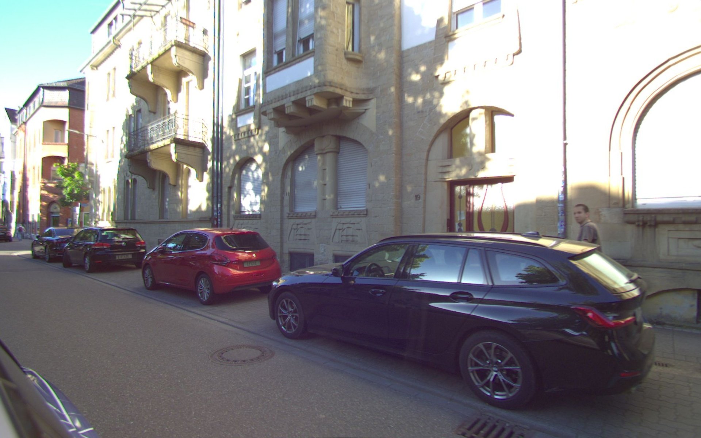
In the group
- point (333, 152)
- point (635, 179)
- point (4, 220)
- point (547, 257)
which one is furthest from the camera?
point (4, 220)

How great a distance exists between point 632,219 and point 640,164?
2.95 feet

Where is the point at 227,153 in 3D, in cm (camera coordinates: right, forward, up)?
(-435, 1345, 230)

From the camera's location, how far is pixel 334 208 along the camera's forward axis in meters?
9.64

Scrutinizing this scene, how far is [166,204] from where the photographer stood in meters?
16.6

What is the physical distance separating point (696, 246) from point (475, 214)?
11.2 ft

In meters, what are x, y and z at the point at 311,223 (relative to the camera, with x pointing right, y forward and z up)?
(-0.93, 10.08, -0.15)

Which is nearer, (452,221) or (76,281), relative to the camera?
(452,221)

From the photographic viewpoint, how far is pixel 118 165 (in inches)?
813

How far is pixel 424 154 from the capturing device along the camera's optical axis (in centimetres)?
801

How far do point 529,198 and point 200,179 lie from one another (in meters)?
11.5

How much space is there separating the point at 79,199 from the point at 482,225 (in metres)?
36.4

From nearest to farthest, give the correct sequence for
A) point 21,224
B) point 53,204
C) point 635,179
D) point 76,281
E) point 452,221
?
point 635,179
point 452,221
point 76,281
point 53,204
point 21,224

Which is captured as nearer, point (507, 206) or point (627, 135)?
point (627, 135)

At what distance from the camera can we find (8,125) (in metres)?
48.6

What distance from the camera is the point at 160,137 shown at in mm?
16680

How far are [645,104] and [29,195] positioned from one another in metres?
52.1

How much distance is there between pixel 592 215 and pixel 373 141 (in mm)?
4760

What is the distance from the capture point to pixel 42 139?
3621cm

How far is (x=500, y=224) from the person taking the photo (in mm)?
7369

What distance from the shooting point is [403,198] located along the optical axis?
8353 mm

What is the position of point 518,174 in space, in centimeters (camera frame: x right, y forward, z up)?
(329, 692, 80)

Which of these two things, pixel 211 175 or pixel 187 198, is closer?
pixel 211 175
